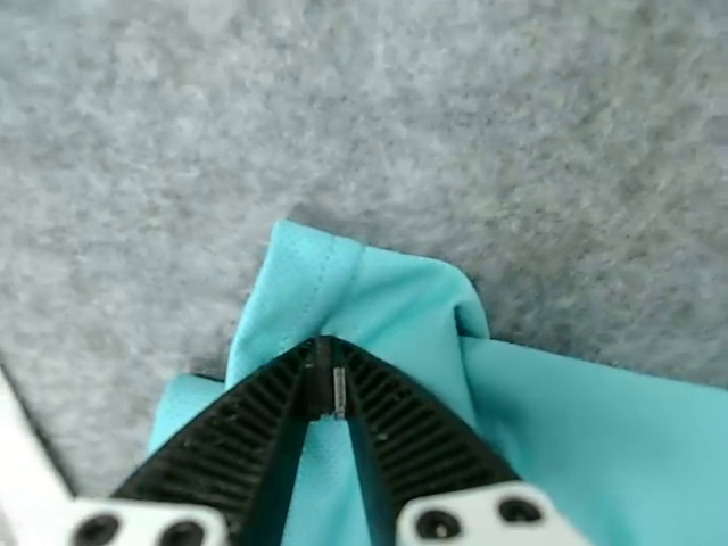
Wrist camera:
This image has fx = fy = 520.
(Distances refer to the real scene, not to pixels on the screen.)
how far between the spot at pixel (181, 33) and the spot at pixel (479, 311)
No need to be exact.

Roughly 8 cm in a straight line.

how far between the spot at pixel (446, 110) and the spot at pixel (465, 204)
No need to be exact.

Roughly 2 cm in a straight line.

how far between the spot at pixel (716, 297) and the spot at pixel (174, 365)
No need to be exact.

Roughly 12 cm in a straight line.

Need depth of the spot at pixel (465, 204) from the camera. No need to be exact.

Estimated at 11 cm.

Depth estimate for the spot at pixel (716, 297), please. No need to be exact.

12 cm or so.

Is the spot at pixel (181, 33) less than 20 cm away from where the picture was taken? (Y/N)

Y.

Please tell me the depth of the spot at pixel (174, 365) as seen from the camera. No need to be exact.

It's 12 cm away.

